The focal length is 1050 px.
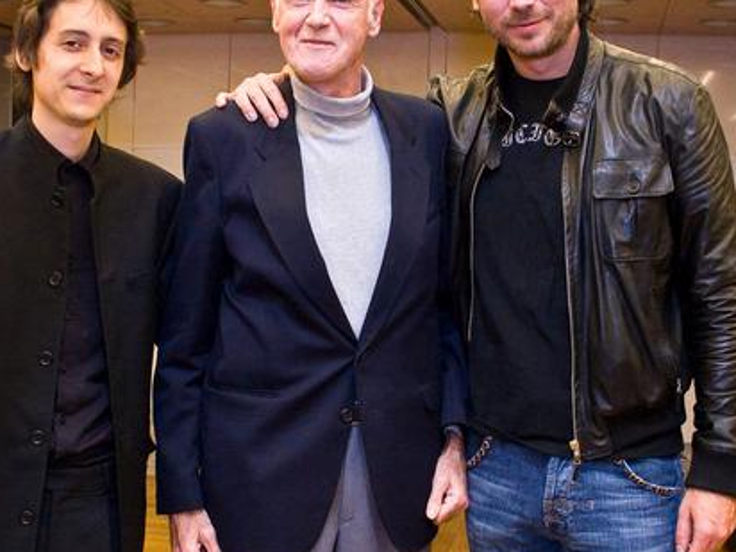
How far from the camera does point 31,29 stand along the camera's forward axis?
202 cm

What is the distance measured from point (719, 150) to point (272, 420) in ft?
3.04

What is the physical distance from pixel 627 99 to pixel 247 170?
27.6 inches

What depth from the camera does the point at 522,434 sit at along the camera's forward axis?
6.23ft

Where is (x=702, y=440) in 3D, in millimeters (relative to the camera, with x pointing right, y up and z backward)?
(593, -291, -1862)

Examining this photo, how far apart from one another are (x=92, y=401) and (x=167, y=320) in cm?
20

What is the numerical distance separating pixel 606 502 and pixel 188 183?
3.13 ft

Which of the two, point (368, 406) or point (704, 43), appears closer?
point (368, 406)

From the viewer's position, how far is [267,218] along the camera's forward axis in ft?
6.13

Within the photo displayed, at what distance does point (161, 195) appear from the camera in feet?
6.98

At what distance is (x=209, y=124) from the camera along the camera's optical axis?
6.40ft

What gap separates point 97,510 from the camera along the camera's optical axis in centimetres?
195

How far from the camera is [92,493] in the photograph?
1.95m

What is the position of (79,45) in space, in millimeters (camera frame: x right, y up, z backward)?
(-555, 444, -1999)

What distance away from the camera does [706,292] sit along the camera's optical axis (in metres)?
1.86

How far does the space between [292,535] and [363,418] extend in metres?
0.24

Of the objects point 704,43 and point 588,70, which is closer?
point 588,70

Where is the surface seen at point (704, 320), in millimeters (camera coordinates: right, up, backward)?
(597, -79, -1864)

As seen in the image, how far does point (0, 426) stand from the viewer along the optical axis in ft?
6.15

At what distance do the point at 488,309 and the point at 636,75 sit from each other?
503mm

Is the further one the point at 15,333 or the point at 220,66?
the point at 220,66
